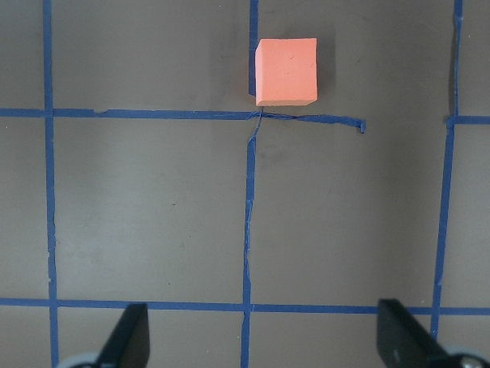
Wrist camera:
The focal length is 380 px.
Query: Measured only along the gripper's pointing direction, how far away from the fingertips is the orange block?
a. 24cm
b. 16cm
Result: a
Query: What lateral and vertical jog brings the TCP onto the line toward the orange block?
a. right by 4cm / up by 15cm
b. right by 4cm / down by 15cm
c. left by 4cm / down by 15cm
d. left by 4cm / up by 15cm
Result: a
